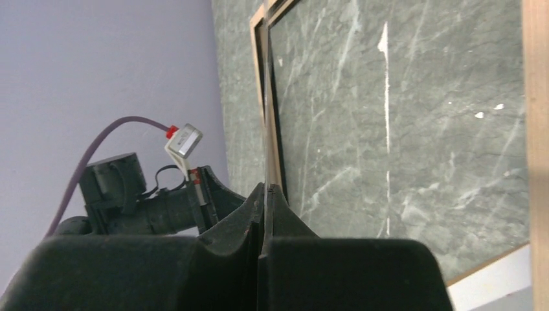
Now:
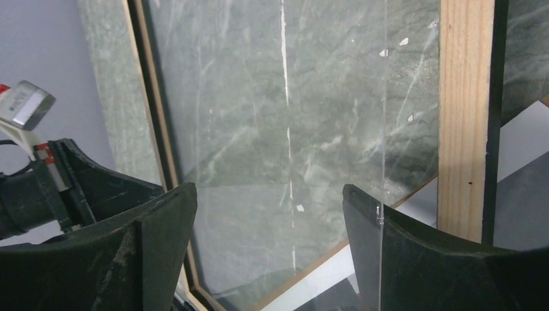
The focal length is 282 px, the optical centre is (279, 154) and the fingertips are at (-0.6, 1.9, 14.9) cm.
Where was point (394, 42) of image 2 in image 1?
[489, 106]
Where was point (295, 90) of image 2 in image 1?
[396, 140]
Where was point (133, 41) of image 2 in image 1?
[258, 90]
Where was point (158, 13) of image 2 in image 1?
[280, 70]
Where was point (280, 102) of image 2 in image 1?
[381, 149]
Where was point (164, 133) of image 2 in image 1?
[276, 165]
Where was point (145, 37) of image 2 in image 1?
[268, 88]
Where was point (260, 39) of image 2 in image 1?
[366, 96]
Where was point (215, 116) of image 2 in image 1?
[322, 155]
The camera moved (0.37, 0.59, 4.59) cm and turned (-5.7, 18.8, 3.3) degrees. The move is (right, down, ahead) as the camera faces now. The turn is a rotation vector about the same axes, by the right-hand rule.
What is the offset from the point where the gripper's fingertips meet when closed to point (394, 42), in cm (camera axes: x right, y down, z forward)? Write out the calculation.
Match in image 1: (489, 106)
Lens distortion: small
Corrected for the turn = (489, 106) rotated by (5.7, -18.8, -3.3) degrees = (369, 78)
Disparity in y = 78 − 42 = 36 px
Pixels from centre = 78 − 154 = -76 px
Depth = (focal length × move down − pixels from centre × move ahead) ÷ disparity = (282 × 0.59 − (-76) × 4.59) ÷ 36 = (166.38 − (-348.84)) ÷ 36 = 515.22 ÷ 36 = 14.3 cm
Right of the camera = (x − centre x) × depth ÷ focal length = (394 − 279) × 14.3 ÷ 282 = 5.8 cm
Down from the camera = (y − centre y) × depth ÷ focal length = (42 − 154) × 14.3 ÷ 282 = -5.7 cm
Offset = (right, down, depth) − fingertips = (5.8, -5.7, 14.3) − (-0.6, 1.9, 14.9) = (6.4, -7.6, -0.6) cm
Is that point where the fingertips would close? no
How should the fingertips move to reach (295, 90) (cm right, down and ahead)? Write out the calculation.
Match in image 1: (396, 140)
Lens distortion: small
Corrected for the turn = (396, 140) rotated by (5.7, -18.8, -3.3) degrees = (296, 110)
Disparity in y = 110 − 90 = 20 px
Pixels from centre = 110 − 154 = -44 px
Depth = (focal length × move down − pixels from centre × move ahead) ÷ disparity = (282 × 0.59 − (-44) × 4.59) ÷ 20 = (166.38 − (-201.96)) ÷ 20 = 368.34 ÷ 20 = 18.4 cm
Right of the camera = (x − centre x) × depth ÷ focal length = (295 − 279) × 18.4 ÷ 282 = 1.0 cm
Down from the camera = (y − centre y) × depth ÷ focal length = (90 − 154) × 18.4 ÷ 282 = -4.2 cm
Offset = (right, down, depth) − fingertips = (1.0, -4.2, 18.4) − (-0.6, 1.9, 14.9) = (1.6, -6.1, 3.5) cm
Is that point where the fingertips would close? no
